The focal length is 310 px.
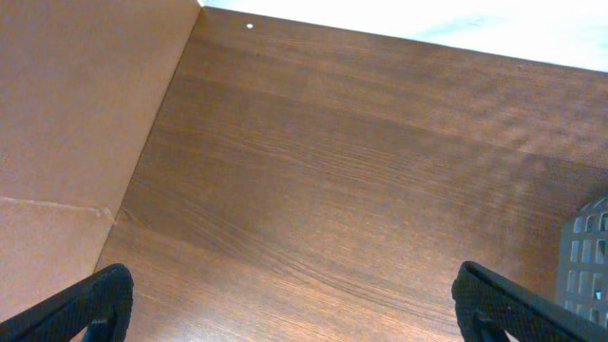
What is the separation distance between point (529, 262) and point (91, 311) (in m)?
0.502

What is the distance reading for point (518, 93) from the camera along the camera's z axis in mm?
467

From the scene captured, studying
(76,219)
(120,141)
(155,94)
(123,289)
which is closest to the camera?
(123,289)

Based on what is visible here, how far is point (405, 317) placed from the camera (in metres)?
0.421

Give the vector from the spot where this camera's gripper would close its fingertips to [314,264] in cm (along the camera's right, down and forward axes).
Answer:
(1.6, 10.3, 35.9)

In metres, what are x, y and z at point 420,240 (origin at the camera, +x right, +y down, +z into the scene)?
(0.166, 0.099, 0.441)

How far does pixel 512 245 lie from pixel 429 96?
0.247 m

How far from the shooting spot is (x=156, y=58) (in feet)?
1.706

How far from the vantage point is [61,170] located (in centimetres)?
40.6

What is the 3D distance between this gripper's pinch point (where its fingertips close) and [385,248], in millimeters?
377

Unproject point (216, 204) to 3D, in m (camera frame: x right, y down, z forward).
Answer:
(-0.143, 0.053, 0.499)

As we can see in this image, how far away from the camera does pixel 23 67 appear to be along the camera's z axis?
0.334 meters

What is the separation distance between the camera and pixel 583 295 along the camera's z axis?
1.105ft

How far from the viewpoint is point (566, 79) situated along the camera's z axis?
0.461 m

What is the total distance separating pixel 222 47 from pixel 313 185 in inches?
12.33

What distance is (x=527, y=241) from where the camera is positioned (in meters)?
0.420

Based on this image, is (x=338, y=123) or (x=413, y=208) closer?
(x=413, y=208)

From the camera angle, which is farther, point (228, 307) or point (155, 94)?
point (155, 94)

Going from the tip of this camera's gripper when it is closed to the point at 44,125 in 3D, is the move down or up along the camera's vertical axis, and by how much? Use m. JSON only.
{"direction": "up", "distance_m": 0.090}

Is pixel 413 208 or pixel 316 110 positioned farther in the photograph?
pixel 316 110

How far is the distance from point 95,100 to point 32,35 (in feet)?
0.347

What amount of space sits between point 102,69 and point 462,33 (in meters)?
0.531

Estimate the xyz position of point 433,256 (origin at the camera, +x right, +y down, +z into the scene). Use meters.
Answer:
(0.182, 0.120, 0.433)

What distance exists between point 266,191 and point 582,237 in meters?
0.414

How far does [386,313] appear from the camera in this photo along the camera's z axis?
0.426 metres

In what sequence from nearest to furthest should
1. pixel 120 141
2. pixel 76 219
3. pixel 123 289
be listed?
pixel 123 289 → pixel 76 219 → pixel 120 141

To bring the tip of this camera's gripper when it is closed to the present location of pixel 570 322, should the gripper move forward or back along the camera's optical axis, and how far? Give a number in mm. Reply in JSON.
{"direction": "back", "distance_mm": 32}
